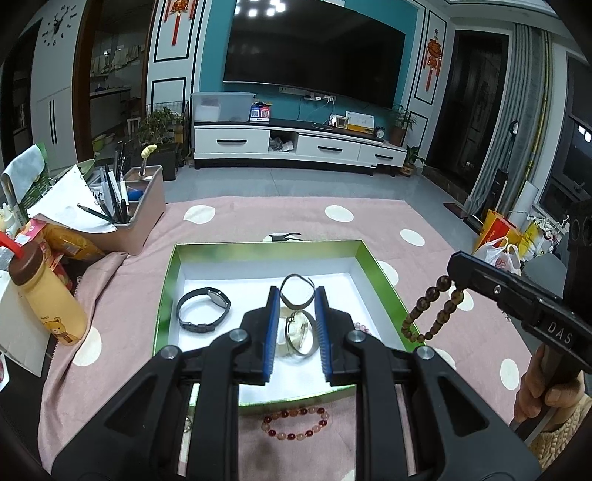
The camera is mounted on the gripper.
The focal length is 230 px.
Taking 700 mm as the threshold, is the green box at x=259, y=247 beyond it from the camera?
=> No
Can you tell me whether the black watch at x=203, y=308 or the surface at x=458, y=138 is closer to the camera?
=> The black watch at x=203, y=308, by the look of it.
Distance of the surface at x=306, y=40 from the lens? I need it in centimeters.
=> Approximately 142.4 cm.
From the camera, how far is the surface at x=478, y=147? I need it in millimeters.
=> About 2013 mm from the camera.
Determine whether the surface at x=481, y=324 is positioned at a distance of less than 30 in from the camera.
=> Yes
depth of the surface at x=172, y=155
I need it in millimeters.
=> I'd say 1405 mm.
